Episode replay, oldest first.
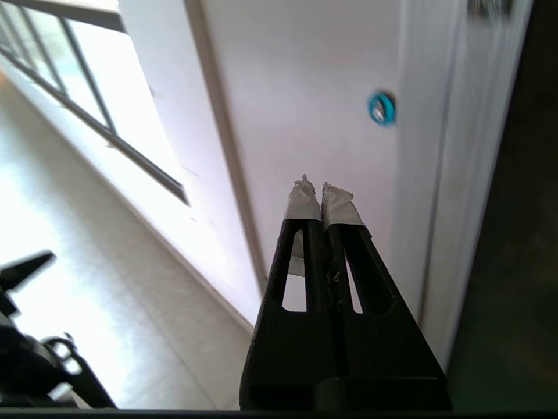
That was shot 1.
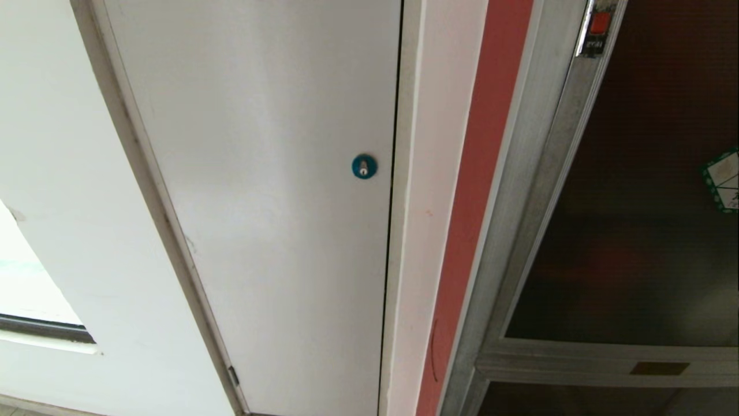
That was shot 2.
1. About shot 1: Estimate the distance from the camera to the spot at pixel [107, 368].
1692 millimetres.
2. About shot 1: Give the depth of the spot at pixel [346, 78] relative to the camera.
557 millimetres.
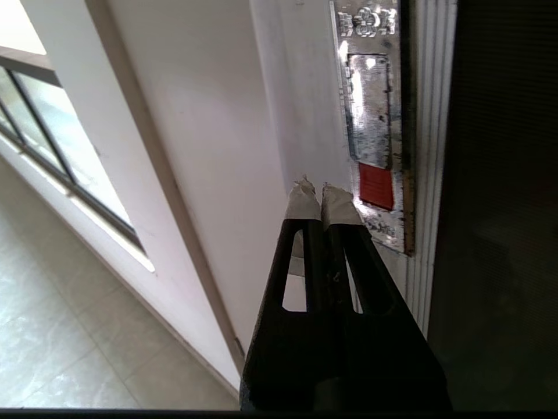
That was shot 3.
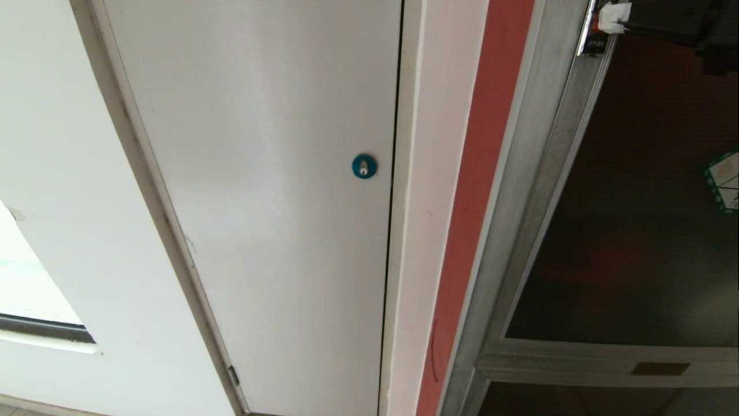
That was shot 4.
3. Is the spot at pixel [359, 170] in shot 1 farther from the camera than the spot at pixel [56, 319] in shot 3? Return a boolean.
False
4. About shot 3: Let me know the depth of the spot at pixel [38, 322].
2074 millimetres.
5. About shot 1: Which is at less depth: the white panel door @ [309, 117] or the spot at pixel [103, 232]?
The white panel door @ [309, 117].
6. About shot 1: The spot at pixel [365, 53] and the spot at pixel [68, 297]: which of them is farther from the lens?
The spot at pixel [68, 297].
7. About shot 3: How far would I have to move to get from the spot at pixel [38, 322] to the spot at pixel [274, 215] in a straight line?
2067 millimetres.
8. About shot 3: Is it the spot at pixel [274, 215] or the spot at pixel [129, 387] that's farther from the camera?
The spot at pixel [129, 387].
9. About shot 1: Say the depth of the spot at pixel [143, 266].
2110 millimetres.
